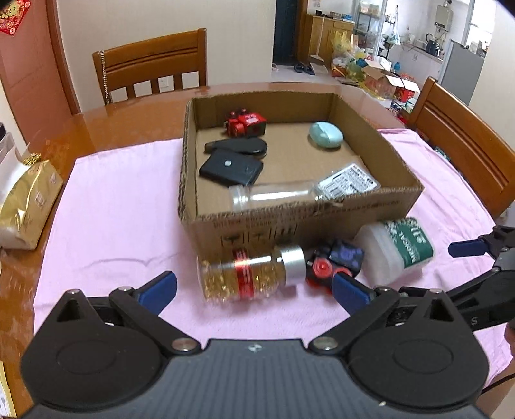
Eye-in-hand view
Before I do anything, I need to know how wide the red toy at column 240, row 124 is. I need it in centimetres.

6.1 cm

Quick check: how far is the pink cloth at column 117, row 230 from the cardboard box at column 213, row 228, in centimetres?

14.9 cm

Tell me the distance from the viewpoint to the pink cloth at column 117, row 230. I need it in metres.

0.255 m

